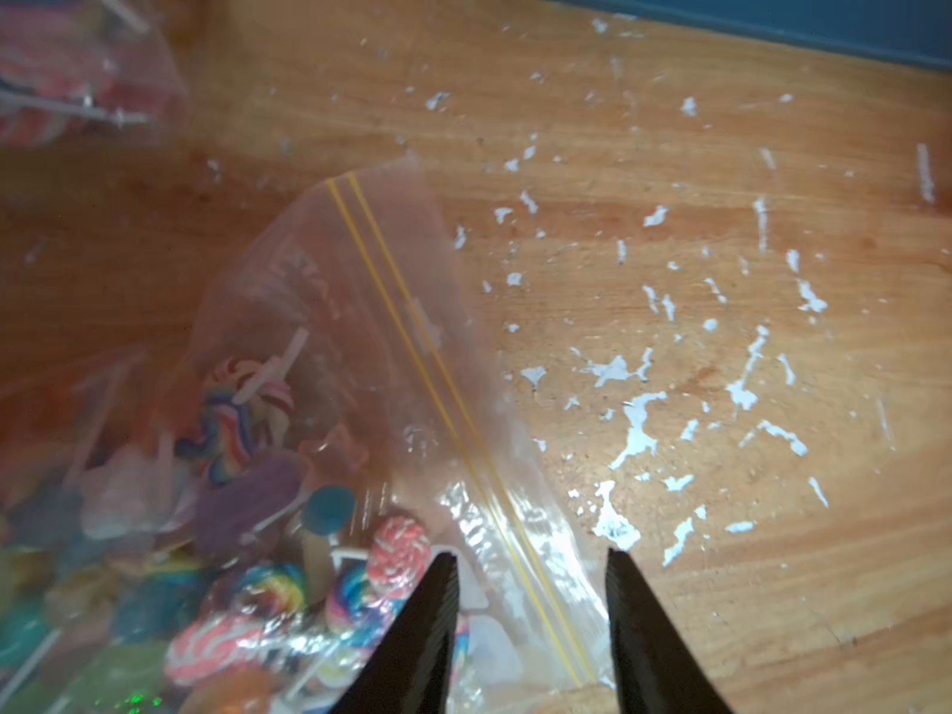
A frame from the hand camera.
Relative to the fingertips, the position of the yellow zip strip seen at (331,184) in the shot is higher.
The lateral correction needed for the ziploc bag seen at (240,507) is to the left.
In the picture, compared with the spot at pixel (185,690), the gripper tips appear higher.
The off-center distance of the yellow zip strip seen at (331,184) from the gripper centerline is 65 mm to the left.
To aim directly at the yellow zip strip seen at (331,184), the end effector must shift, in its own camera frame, up.
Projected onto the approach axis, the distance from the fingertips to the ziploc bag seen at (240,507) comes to 25 mm.
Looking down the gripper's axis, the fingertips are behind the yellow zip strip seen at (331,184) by 80 mm.
